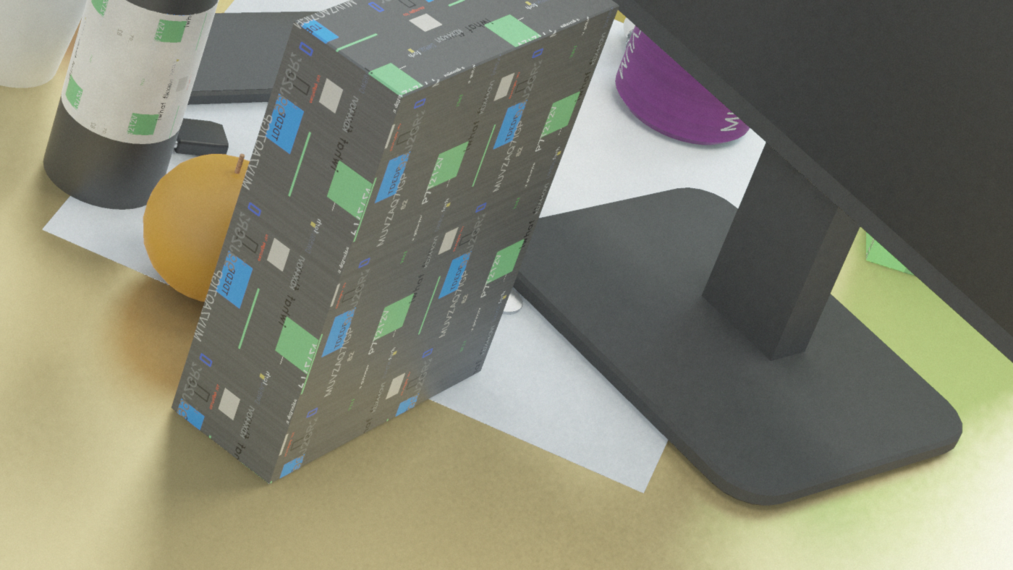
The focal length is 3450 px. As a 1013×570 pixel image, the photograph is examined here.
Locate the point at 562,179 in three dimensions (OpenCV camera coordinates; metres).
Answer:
(0.030, -0.056, 1.833)

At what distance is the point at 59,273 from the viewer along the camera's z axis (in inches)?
64.16

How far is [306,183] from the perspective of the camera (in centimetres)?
147.9

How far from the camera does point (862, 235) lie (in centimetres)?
188.1

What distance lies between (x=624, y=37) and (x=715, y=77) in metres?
0.267

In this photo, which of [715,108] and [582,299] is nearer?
[582,299]

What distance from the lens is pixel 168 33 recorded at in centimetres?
162.8

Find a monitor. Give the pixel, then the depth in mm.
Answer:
(760, 286), 1731 mm

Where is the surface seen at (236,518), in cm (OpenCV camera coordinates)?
(-11.9, 10.3, 152.3)

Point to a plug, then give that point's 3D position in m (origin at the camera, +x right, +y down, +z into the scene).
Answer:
(201, 138), at (-0.154, -0.074, 1.742)

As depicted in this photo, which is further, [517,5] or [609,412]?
[609,412]

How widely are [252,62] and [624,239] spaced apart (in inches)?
8.61

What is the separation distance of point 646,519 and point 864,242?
12.62 inches

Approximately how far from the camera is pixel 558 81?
1546mm

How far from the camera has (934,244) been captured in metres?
1.626

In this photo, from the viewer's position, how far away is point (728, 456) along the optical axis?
165.7cm

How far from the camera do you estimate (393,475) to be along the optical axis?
1.582 m

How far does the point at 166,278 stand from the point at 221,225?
0.045m
